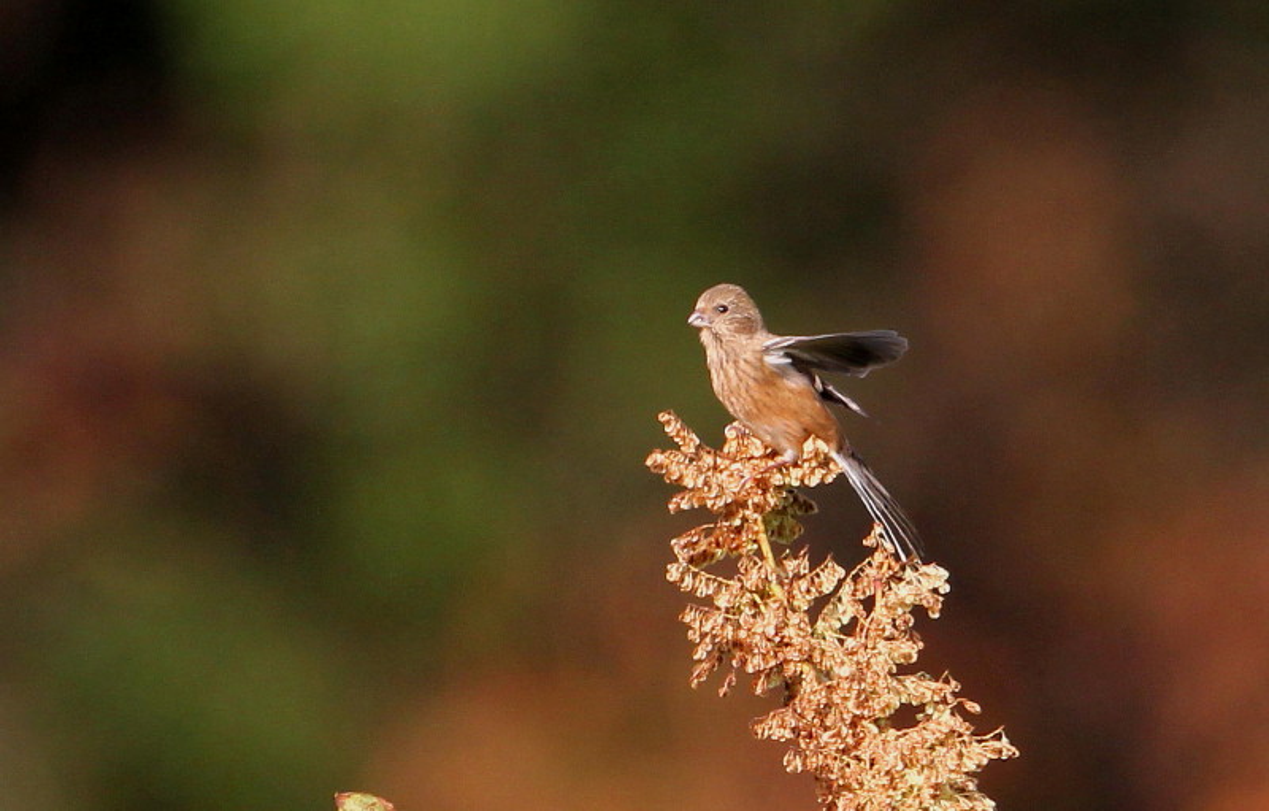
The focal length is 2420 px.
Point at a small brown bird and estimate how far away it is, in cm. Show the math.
Position in the image: (798, 392)
Endpoints: (706, 291), (919, 554)
Apparent size = sqrt((919 - 706)**2 + (554 - 291)**2) = 338 px
Real size ~ 13.5 cm
Depth = focal length * real size / apparent size = 2420 * 13.5 / 338 = 96.7 cm
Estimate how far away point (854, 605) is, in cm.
69.0
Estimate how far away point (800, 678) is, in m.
0.68
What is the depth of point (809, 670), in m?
0.68
